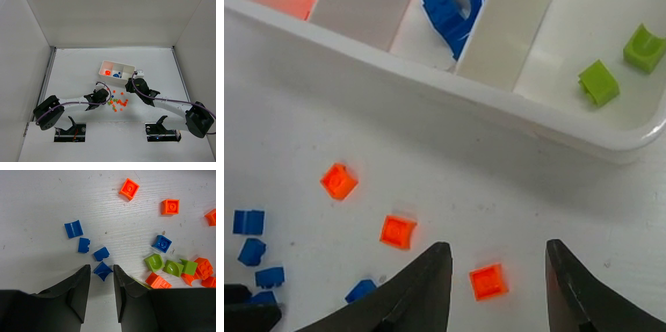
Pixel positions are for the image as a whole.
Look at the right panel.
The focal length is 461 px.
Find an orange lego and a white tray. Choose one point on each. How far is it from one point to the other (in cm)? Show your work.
Orange lego: at (490, 281), depth: about 23.8 cm
White tray: at (605, 141), depth: about 14.2 cm
Offset across the image: about 7.4 cm
Depth offset = 23.8 - 14.2 = 9.6 cm
Total distance = sqrt(offset across the image^2 + depth offset^2) = sqrt(7.4^2 + 9.6^2) = 12.1 cm
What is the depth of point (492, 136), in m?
0.257
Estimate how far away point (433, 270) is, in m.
0.116
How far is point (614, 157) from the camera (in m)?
0.224
